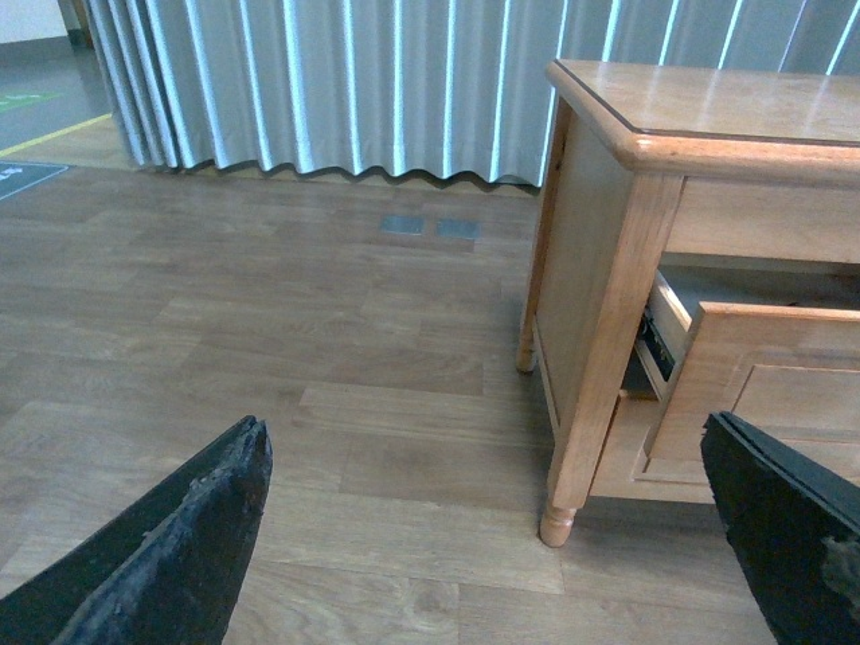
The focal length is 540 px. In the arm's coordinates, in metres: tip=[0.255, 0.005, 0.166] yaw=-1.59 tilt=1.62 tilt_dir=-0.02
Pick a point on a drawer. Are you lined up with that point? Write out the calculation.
Drawer: at (759, 346)
Where the gripper would land if lowered straight down: below the image
Error right in the image ≈ 0.219 m
Error up in the image ≈ 0.235 m
Image right, in the arm's axes = (cos(yaw), sin(yaw)) = (cos(-1.59), sin(-1.59)) = (-0.019, -1.000)
Image up, in the arm's axes = (-sin(yaw), cos(yaw)) = (1.000, -0.019)
Move = error right × image right + error up × image up = 0.219 × (-0.019, -1.000) + 0.235 × (1.000, -0.019) = (0.231, -0.223) m
Target = tip + move = (0.255, 0.005) + (0.231, -0.223) = (0.486, -0.218) m
Length of the move = √(0.231² + (-0.223)²) = 0.321 m
Lined up (within 0.02 m)? 0.321 ≥ 0.02, so no
